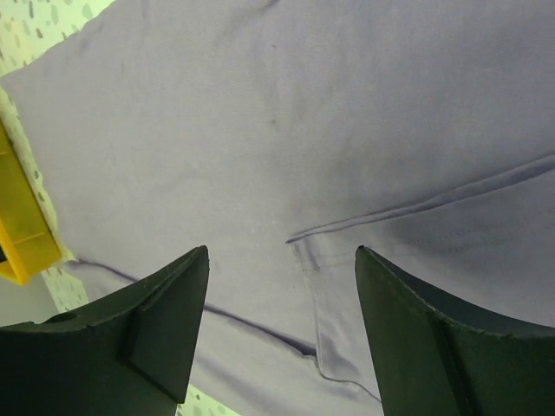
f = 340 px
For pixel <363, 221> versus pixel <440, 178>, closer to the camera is pixel <440, 178>.
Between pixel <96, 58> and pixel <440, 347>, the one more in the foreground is pixel <440, 347>.
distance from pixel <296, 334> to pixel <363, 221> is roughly 108 millimetres
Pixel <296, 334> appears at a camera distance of 237 millimetres.
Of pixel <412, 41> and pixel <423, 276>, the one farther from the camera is pixel <423, 276>.
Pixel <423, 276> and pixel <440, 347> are 100 millimetres apart.
